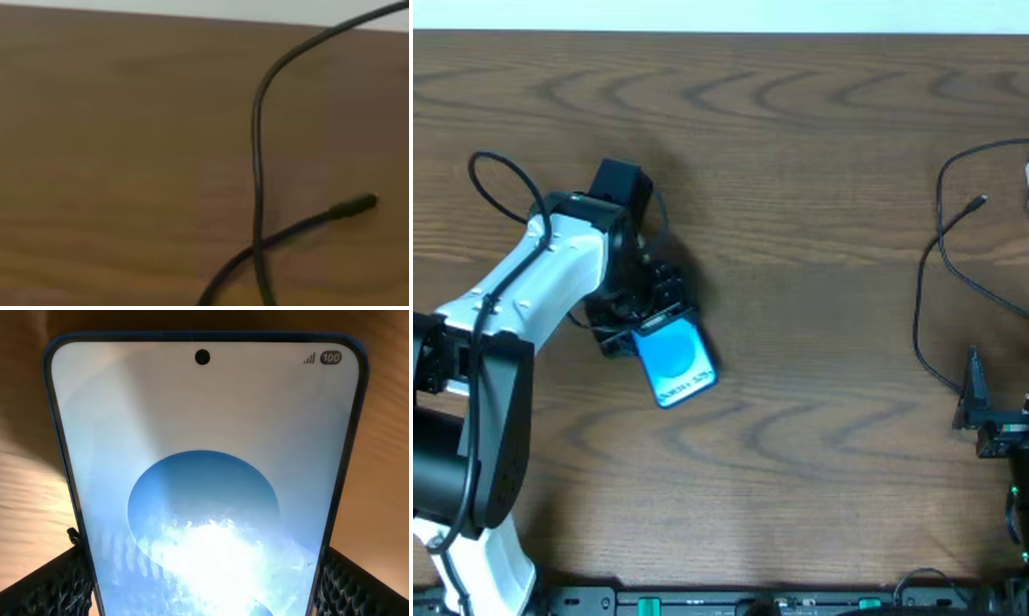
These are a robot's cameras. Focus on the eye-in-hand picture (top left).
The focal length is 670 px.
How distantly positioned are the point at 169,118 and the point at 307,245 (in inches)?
6.38

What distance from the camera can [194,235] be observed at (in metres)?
0.376

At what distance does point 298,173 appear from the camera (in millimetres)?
421

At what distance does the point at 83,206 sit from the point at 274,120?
0.491ft

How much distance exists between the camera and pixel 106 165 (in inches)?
17.14

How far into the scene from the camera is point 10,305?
340mm

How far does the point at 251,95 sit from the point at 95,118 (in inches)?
4.49

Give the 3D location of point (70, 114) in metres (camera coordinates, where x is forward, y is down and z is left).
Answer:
(0.491, -0.028, 0.090)

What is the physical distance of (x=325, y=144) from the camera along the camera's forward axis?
1.469 feet

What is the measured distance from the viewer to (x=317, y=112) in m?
0.483

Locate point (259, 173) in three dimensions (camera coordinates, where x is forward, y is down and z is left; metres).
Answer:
(0.419, 0.013, -0.036)

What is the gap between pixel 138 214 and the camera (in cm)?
39.2

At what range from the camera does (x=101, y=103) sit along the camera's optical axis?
0.501 metres

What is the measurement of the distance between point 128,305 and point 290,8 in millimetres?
357

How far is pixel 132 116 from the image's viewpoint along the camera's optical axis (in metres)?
0.486

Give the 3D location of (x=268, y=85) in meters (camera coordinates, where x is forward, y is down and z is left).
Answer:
(0.510, -0.052, -0.051)
